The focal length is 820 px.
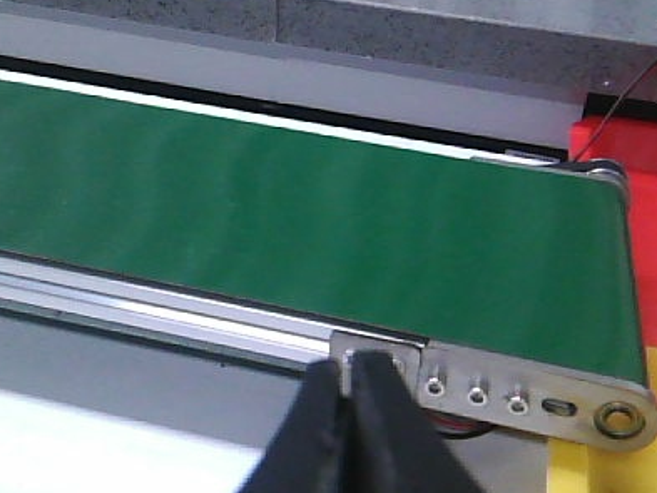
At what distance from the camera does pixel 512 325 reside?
0.995 feet

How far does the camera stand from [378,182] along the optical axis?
0.390 m

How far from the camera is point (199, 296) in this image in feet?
1.008

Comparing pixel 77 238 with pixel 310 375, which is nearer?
pixel 310 375

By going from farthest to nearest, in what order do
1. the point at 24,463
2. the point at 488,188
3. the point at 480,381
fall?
1. the point at 488,188
2. the point at 24,463
3. the point at 480,381

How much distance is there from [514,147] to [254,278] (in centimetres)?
33.2

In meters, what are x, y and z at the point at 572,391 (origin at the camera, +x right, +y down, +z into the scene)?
(0.083, 0.049, 0.282)

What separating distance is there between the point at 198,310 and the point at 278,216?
0.218 ft

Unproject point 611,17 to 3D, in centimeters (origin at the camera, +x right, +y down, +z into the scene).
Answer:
(19.6, -15.9, 56.2)

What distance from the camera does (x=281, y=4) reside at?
0.564 m

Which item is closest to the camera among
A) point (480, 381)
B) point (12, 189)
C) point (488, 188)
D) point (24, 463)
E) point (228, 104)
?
point (480, 381)

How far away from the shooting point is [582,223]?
14.56 inches

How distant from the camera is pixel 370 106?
603 mm

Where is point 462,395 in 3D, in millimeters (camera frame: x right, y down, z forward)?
(47, 52, 292)

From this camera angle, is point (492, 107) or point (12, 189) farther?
point (492, 107)

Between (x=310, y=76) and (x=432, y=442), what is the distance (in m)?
0.530

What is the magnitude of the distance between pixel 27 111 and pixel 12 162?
0.059 meters

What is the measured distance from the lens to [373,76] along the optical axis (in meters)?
0.586

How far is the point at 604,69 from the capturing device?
20.90 inches

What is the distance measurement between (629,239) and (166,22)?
0.375 meters

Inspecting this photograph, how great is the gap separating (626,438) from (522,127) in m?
0.337

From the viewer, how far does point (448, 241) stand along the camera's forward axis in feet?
1.147
